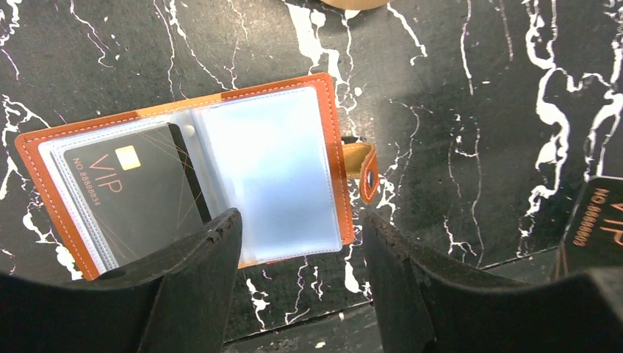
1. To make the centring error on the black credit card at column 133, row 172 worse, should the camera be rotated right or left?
right
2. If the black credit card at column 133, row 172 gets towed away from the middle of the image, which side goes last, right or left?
right
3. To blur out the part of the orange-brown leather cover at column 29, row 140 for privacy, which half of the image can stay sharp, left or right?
right
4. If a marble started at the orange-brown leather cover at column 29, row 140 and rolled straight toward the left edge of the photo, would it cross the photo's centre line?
no
